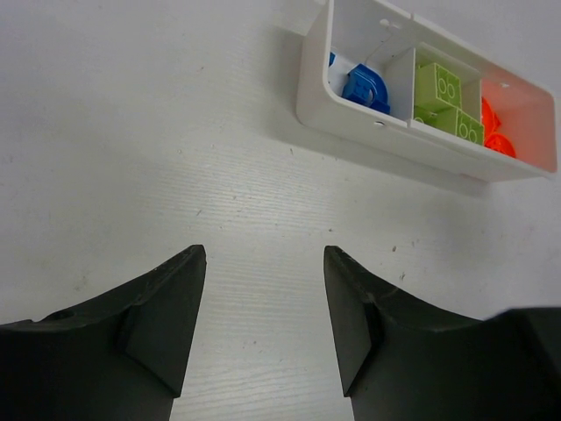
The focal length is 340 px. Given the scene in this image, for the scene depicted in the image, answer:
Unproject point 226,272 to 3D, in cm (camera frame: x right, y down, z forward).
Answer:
(-4.0, 4.1, 24.6)

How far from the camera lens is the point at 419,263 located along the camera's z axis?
0.326m

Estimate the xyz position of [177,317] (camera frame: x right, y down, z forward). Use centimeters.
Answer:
(-3.3, 3.2, 10.9)

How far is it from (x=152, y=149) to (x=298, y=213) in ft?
0.389

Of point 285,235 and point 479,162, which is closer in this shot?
point 285,235

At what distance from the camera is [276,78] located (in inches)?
11.16

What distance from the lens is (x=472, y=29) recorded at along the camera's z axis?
0.408 m

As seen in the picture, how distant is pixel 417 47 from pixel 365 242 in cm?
17.8

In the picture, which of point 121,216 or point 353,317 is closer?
point 353,317

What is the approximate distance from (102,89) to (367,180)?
22.1 cm

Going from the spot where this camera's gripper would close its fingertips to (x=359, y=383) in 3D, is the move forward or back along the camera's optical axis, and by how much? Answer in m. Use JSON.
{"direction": "back", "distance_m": 0.061}

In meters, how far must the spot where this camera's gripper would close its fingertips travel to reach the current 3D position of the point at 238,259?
0.107

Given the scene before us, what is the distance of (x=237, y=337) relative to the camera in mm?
244

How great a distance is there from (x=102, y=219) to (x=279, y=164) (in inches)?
5.24

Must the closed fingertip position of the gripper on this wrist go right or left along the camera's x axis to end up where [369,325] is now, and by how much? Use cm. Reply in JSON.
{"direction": "right", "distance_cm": 2.6}

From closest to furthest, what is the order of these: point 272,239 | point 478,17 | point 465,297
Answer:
point 272,239
point 465,297
point 478,17

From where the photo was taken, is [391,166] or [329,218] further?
[391,166]

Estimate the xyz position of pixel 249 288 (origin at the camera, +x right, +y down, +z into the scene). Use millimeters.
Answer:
(-24, 54, 252)

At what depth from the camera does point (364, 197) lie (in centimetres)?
30.7

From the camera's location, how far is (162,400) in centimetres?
9.6

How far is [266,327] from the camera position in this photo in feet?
0.832

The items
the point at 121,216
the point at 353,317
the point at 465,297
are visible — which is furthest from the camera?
the point at 465,297

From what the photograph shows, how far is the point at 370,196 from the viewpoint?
1.018 ft

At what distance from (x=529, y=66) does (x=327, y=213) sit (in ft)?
1.280

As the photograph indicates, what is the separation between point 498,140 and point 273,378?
33.2 cm

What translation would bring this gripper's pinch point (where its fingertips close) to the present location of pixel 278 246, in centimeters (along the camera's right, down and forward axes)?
(0.2, 0.7, 11.7)

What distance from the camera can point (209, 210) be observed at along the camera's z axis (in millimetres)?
246
